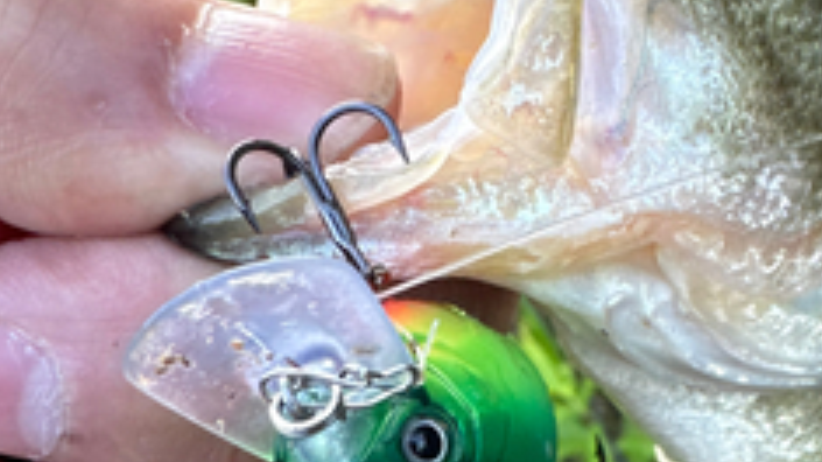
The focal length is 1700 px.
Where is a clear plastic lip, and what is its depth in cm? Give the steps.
Pixel: (260, 341)
Edges: (131, 379), (383, 309)
Span in pixels = √((383 − 131)² + (379 − 309)²) = 262 px
Physical span ≈ 2.1 cm
Depth = focal length × physical span ÷ span in pixels = 1700 × 2.1 ÷ 262 = 13.6 cm
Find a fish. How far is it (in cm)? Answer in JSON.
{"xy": [750, 218], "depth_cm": 17.5}
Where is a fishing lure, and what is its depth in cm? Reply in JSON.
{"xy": [362, 386], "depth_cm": 13.5}
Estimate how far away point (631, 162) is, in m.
0.165
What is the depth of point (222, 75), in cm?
15.9
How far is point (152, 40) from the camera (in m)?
0.161
